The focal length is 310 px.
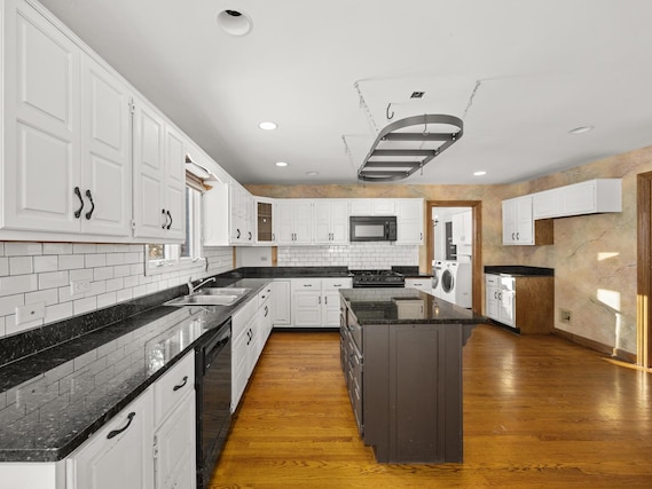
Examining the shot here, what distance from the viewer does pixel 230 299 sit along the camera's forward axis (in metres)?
2.91

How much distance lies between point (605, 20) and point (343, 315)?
2652mm

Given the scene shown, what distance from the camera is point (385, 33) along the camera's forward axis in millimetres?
1665

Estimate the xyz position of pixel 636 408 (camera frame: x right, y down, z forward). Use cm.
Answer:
(261, 139, 278)

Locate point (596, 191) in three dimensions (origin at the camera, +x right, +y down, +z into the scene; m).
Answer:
(3.28, -0.64, 3.98)

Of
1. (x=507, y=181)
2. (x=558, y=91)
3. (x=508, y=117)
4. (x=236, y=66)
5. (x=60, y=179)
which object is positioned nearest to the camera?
(x=60, y=179)

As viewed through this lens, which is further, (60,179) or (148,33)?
(148,33)

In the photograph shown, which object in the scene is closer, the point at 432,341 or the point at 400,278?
the point at 432,341

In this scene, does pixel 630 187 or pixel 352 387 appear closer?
pixel 352 387

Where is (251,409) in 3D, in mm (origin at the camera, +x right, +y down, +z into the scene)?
(-636, 1397, 2608)

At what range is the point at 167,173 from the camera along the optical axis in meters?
2.00

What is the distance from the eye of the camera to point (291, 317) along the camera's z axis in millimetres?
4934

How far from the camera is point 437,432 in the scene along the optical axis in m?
2.03

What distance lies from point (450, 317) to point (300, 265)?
3.75 meters

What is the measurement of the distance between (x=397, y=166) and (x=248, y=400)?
2.35 metres

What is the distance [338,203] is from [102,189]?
4.09 metres

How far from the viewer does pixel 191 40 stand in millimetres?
1655

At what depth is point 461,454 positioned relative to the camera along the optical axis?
2.04 meters

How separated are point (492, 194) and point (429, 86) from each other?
417 centimetres

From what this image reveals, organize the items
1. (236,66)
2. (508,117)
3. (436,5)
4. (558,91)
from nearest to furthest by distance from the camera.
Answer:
(436,5)
(236,66)
(558,91)
(508,117)

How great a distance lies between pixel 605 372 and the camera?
3.53 metres

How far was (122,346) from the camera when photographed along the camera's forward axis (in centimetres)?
148

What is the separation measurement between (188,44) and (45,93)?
0.87 m
